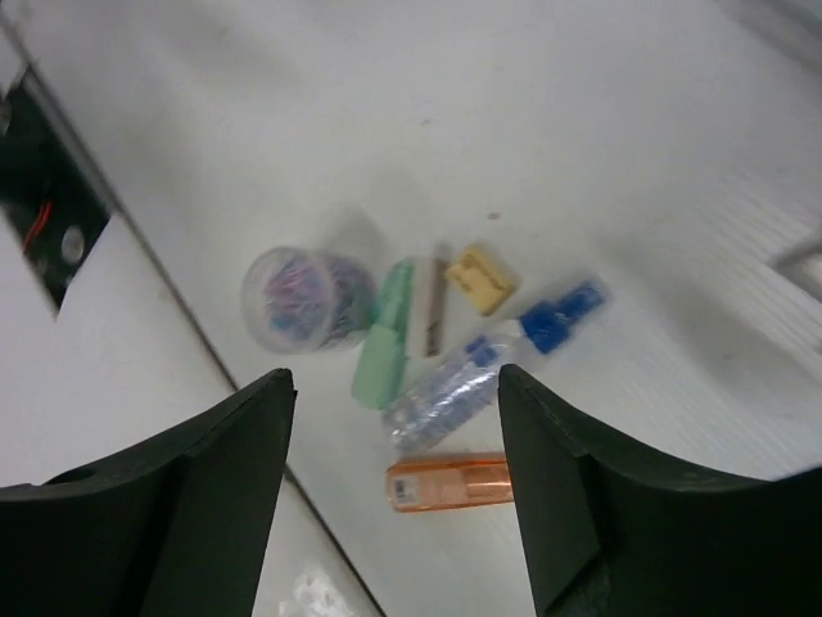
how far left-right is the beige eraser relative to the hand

Right 1.5 inches.

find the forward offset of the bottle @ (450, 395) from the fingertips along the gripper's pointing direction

2.0 inches.

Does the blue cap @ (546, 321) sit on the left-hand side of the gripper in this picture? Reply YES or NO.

NO.

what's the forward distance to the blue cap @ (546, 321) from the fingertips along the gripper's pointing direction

2.7 inches.

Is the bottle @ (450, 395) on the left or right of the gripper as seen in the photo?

Right.

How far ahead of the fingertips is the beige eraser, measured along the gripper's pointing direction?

4.1 inches.

